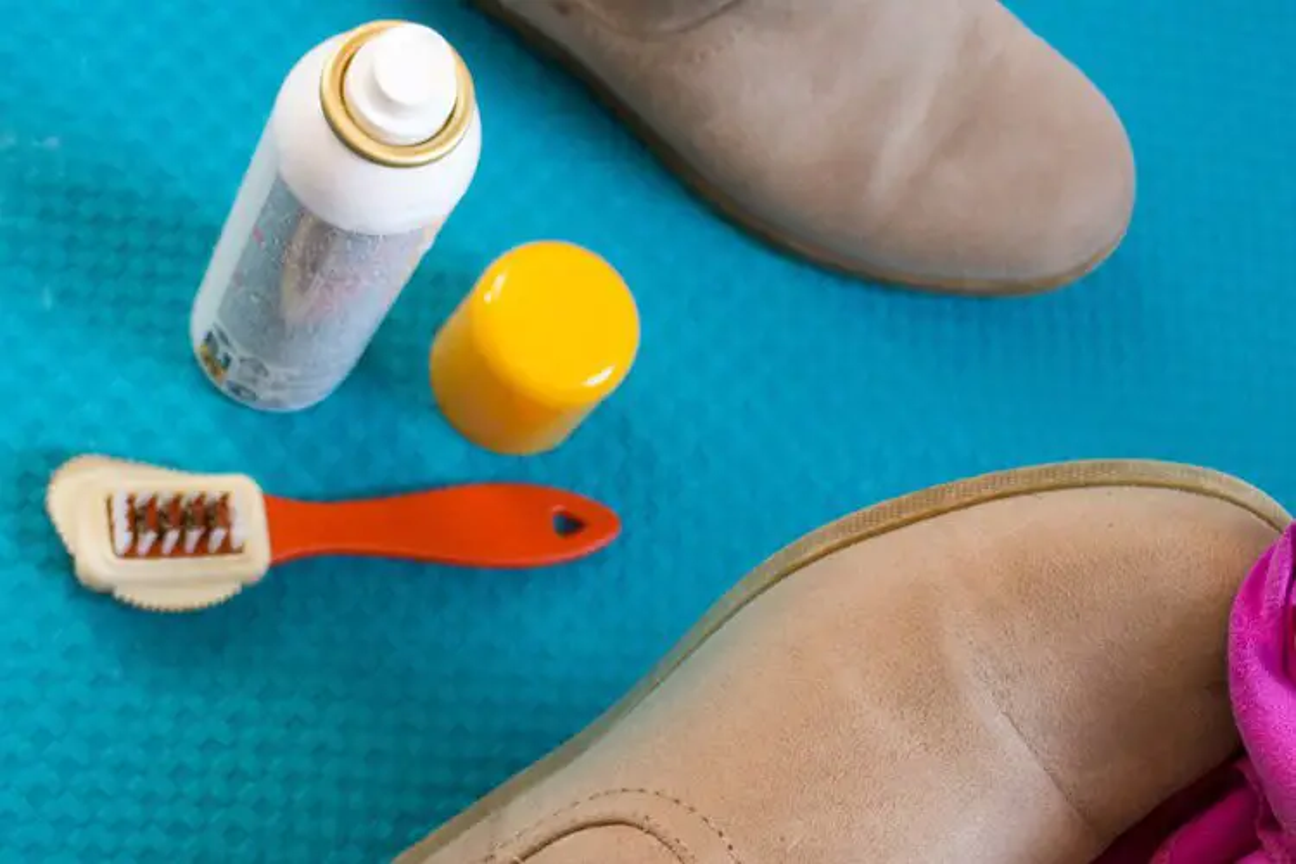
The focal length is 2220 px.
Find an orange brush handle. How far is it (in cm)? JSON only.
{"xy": [446, 526], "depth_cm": 65.1}
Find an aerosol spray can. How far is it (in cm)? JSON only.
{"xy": [336, 211], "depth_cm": 54.8}
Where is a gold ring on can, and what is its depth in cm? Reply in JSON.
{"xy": [367, 140], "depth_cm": 53.1}
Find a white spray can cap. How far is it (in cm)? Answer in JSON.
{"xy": [401, 85], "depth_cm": 52.3}
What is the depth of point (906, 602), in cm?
60.7
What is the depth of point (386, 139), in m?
0.53
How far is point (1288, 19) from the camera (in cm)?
81.3
